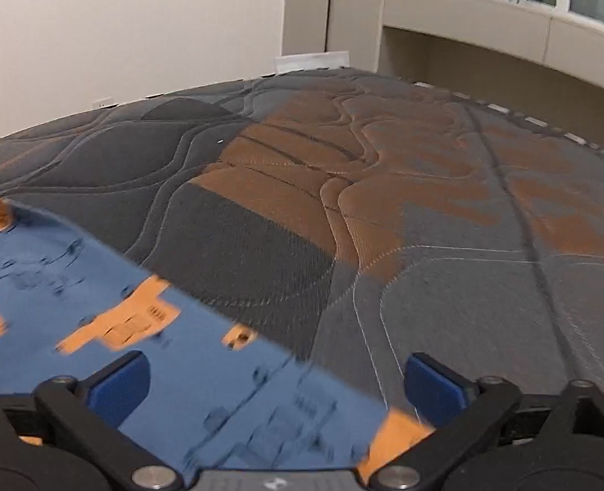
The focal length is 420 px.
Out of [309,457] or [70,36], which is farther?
[70,36]

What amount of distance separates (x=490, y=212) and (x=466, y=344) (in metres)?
0.229

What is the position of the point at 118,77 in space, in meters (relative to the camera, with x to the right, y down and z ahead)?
(-0.684, -0.640, 1.372)

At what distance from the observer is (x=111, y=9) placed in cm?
121.3

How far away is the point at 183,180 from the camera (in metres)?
0.429

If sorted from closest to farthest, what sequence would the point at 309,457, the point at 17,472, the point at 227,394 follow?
the point at 17,472 → the point at 309,457 → the point at 227,394

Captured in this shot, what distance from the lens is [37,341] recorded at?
0.202m

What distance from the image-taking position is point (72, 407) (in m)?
0.071

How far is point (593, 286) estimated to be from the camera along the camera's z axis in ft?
1.096

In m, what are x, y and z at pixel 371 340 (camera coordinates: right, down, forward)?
(0.046, 0.061, 0.262)

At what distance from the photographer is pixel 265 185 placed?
435 mm

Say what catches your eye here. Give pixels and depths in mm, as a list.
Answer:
- pants (8,316): 201 mm

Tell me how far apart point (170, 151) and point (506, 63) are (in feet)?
5.028

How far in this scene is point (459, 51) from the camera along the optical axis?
5.195ft

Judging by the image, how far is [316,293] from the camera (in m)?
0.295

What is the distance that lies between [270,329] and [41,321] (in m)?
0.147

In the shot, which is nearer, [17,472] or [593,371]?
[17,472]

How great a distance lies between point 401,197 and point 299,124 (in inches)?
9.73
